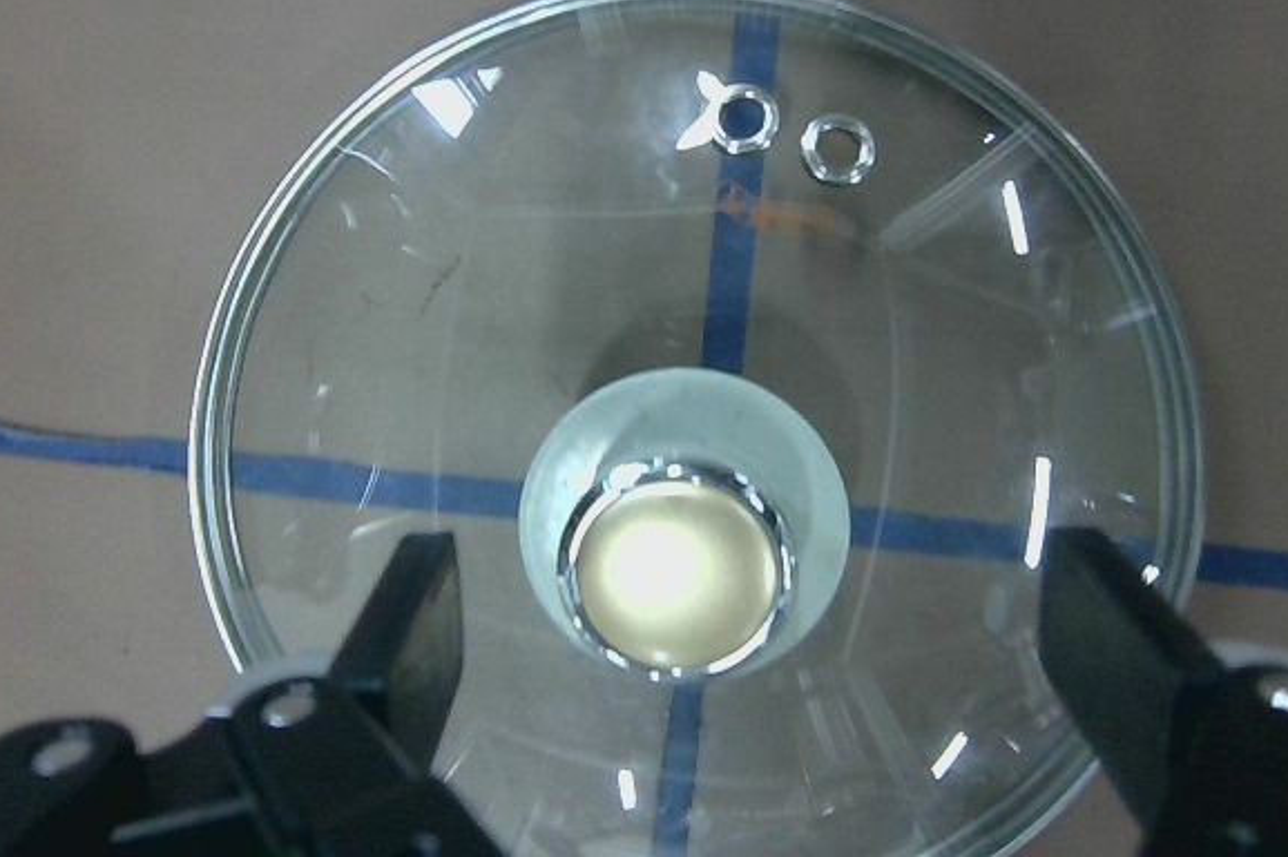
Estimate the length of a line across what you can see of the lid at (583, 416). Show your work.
Actual span ≈ 24.0 cm
Edges: (195, 416), (1197, 416)
Span in the image = 1197 − 195 = 1002 px
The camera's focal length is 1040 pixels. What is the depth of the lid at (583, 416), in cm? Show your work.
Distance = focal length × actual span / span in the image = 1040 × 24.0 / 1002 = 24.9 cm
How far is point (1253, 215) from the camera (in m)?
0.240
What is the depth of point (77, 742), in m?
0.097
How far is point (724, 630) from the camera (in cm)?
19.2
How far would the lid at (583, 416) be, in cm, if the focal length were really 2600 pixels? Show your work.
Distance = focal length × actual span / span in the image = 2600 × 24.0 / 1002 = 62.3 cm
